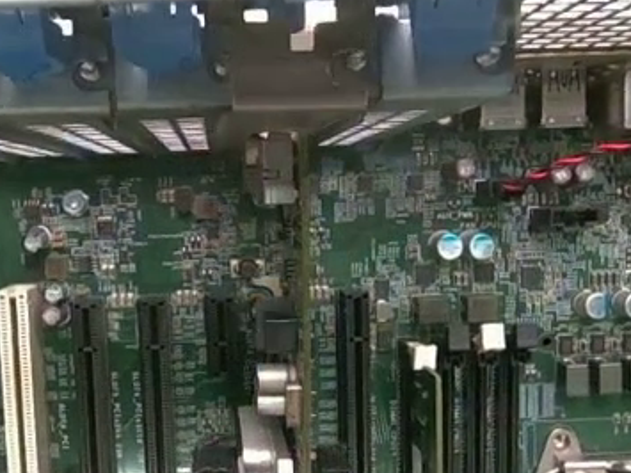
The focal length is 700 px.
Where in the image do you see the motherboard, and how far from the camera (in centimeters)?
(180, 265), 21.5 centimeters

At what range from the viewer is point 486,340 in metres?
0.209

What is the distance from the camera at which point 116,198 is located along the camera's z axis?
21.1cm

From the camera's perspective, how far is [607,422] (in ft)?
0.771

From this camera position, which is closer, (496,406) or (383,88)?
(383,88)

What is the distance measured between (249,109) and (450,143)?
0.126 metres

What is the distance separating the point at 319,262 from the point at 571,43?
0.301ft

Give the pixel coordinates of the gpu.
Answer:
(271,408)

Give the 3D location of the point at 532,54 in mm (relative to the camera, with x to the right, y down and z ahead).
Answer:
(55, -47, 188)

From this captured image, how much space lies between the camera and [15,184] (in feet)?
0.678

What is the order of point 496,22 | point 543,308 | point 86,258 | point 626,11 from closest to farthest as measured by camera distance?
point 496,22 < point 626,11 < point 86,258 < point 543,308

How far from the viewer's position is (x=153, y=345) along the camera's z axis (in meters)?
0.204

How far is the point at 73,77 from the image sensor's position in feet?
0.339

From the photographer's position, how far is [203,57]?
10.6cm

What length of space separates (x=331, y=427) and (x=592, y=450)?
8.5 centimetres

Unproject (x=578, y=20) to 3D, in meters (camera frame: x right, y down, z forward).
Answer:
(0.055, -0.046, 0.156)

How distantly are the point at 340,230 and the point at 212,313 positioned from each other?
48 mm

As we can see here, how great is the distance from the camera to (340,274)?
22.1 cm

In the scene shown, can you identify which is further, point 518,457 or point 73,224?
point 518,457
